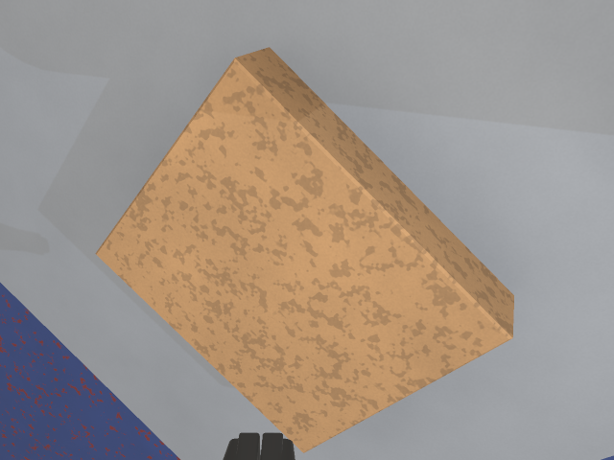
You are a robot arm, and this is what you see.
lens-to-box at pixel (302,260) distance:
16.2 centimeters
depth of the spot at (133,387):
26.4 centimeters
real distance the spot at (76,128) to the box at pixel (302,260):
11.1 centimeters
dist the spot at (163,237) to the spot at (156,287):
2.3 centimeters
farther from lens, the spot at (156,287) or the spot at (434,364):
the spot at (156,287)
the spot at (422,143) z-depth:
15.8 centimeters
